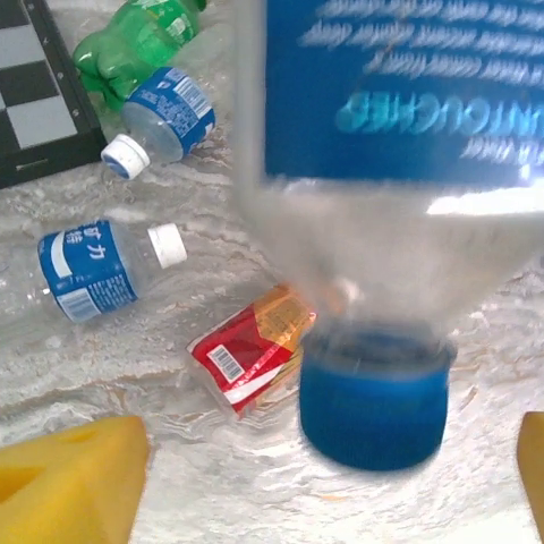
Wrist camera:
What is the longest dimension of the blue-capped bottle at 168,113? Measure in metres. 0.09 m
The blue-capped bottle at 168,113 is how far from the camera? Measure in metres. 0.34 m
